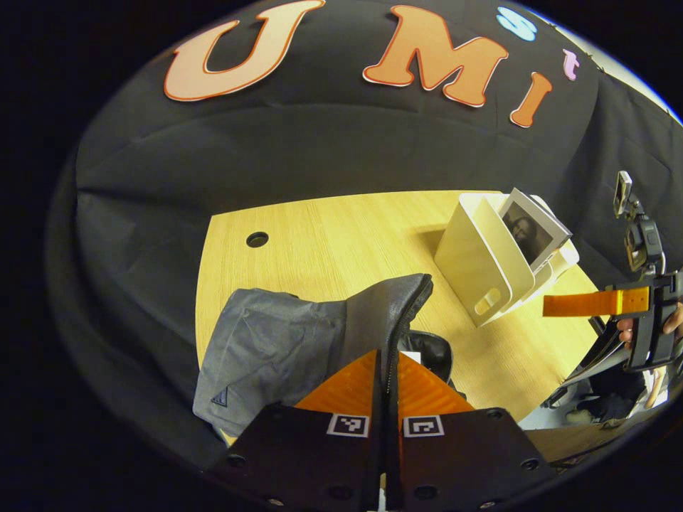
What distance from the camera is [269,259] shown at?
0.539 metres

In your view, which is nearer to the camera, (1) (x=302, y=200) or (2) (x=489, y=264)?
(2) (x=489, y=264)

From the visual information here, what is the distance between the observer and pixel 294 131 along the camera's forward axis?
49.4cm

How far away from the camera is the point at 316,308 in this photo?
394mm

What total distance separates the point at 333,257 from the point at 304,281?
3.97 inches

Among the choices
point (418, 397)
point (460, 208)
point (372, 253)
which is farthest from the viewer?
point (372, 253)

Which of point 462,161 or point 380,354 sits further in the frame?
point 462,161

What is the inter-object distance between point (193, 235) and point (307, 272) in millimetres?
489

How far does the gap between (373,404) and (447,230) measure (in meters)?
0.472

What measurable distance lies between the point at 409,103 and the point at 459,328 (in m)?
0.651

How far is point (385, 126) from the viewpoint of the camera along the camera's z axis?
1.733ft

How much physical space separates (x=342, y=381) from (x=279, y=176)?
24.96 inches

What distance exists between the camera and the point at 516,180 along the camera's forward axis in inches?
31.27

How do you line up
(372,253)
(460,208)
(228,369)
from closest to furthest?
(228,369), (460,208), (372,253)

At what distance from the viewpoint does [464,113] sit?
0.463 meters

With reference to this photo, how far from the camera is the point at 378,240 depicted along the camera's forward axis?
59.3 cm

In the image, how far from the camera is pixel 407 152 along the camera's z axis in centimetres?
61.0

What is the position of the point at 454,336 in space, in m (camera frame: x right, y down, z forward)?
(0.225, 0.190, 0.396)

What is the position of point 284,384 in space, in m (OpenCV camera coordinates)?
(-0.099, 0.222, 0.295)

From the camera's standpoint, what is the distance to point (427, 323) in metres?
0.422

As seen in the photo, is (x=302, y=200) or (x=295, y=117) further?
(x=302, y=200)

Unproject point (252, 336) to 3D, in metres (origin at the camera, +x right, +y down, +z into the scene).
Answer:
(-0.157, 0.151, 0.345)

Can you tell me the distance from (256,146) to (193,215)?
330 mm
